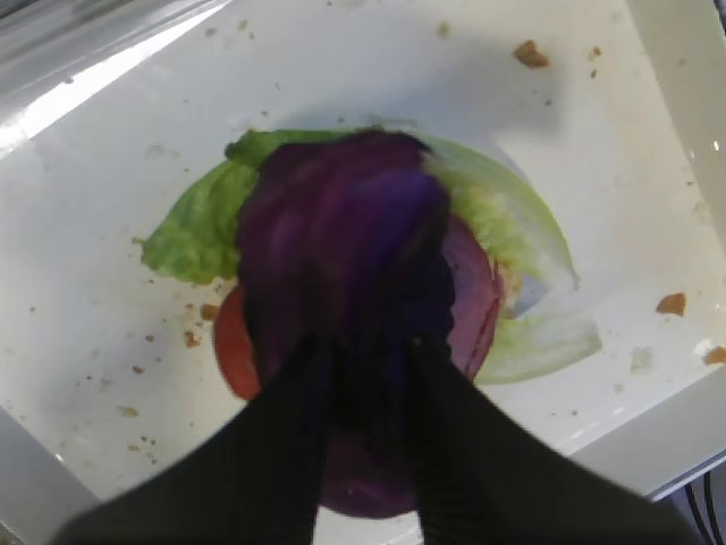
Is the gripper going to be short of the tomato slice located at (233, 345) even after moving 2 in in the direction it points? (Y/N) N
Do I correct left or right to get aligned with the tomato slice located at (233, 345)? left
